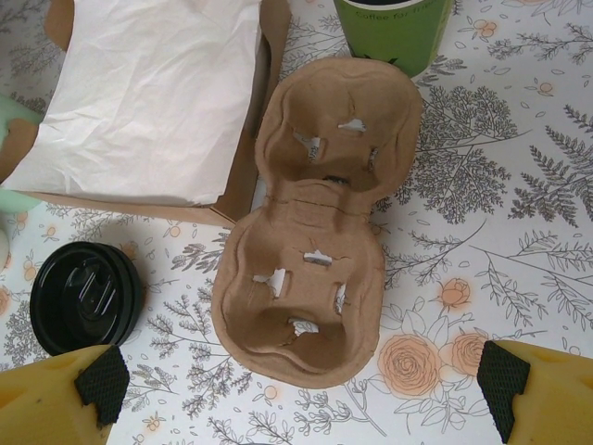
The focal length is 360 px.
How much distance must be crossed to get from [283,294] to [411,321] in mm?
91

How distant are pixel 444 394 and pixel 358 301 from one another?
86 millimetres

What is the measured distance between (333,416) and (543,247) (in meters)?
0.178

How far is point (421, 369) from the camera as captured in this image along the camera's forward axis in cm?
23.4

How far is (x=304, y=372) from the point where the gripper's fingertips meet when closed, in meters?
0.127

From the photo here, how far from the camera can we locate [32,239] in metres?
0.340

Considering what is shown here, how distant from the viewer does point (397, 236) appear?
25.8 cm

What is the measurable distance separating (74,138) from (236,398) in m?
0.247

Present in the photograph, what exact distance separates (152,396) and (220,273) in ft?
0.406

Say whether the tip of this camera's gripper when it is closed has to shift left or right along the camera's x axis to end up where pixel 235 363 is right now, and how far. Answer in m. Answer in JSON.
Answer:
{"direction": "left", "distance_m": 0.048}

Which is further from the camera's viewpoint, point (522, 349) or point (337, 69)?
point (337, 69)

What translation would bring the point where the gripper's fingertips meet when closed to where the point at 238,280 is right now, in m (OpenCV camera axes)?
(-0.041, 0.003, 0.144)

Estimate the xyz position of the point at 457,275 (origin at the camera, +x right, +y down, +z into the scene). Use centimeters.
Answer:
(10.6, 3.6, 24.3)

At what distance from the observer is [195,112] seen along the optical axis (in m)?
0.268

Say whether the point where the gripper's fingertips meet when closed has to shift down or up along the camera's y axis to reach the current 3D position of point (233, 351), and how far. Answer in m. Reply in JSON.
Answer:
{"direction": "down", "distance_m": 0.044}

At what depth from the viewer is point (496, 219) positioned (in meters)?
0.245

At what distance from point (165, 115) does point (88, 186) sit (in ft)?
0.264

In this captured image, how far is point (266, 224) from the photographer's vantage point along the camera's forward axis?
0.245 meters

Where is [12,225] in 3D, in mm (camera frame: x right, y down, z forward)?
(-281, 3, 351)

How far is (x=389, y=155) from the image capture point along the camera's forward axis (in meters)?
0.232

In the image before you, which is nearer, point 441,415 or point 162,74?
point 441,415

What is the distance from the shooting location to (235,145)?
0.239 m

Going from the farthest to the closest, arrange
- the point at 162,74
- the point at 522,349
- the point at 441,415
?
the point at 162,74 → the point at 441,415 → the point at 522,349

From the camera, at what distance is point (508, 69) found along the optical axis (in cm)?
26.7

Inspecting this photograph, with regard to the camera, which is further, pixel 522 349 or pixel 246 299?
pixel 246 299

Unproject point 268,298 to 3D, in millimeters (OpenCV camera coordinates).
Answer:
(-23, 56, 264)

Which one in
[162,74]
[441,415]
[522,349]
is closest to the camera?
[522,349]
